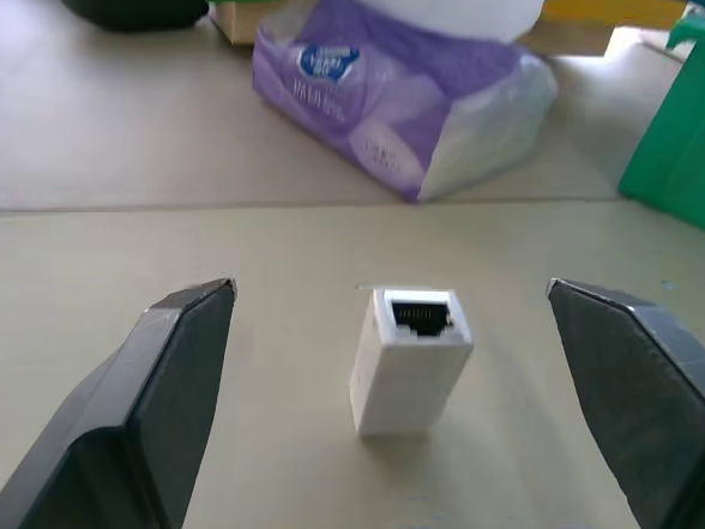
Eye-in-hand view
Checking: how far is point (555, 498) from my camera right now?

About 0.115 metres

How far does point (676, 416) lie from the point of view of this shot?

About 0.065 metres

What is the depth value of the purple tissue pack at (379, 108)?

About 0.203 metres

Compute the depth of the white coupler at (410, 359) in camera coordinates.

About 0.107 metres

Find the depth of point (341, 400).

About 0.130 metres

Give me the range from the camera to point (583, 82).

About 0.358 metres

